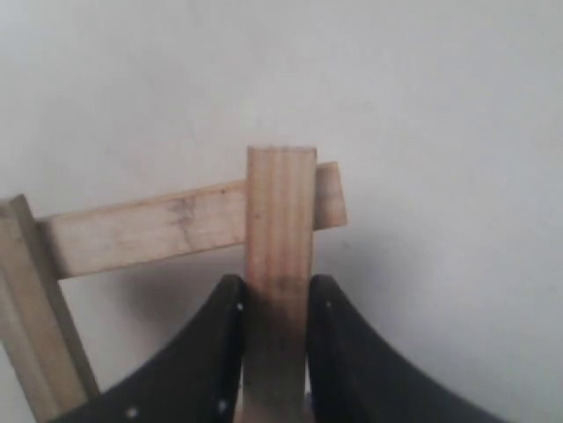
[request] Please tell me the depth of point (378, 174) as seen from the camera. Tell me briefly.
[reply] I'd say 17.3 cm.
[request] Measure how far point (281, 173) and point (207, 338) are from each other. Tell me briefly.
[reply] Best guess: 4.0 cm.
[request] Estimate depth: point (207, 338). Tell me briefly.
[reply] Close to 7.8 cm.
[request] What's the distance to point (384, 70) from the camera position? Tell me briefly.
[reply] I'd say 16.8 cm.
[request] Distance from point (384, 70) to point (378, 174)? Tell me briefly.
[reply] 4.0 cm or so.
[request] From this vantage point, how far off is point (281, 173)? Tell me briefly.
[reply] Close to 10.0 cm.
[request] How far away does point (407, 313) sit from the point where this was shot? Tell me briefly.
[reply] I'd say 17.9 cm.
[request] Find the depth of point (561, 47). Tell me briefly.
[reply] It's about 17.1 cm away.
